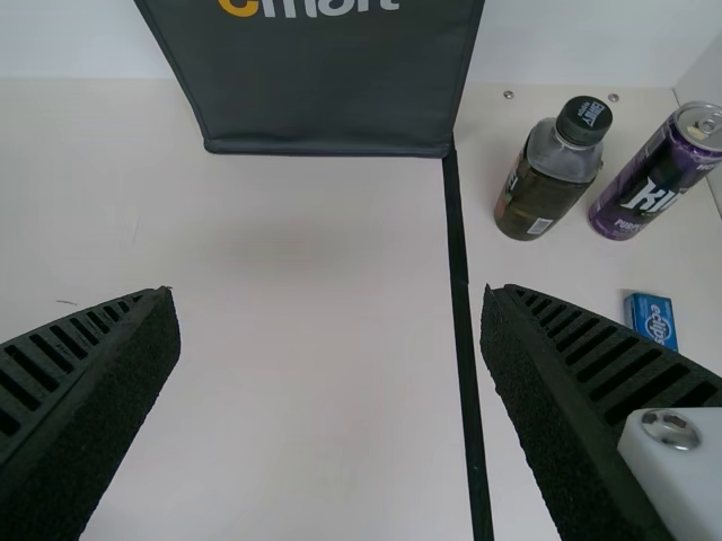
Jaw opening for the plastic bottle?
6 centimeters, roughly.
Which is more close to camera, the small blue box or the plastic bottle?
The closer one is the plastic bottle.
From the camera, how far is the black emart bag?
Its depth is about 44 centimeters.
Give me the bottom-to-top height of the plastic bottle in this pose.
It stands 17 centimeters high.
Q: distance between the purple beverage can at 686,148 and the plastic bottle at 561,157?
That's roughly 10 centimeters.
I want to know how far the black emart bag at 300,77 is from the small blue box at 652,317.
It's about 43 centimeters.
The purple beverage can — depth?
Around 37 centimeters.
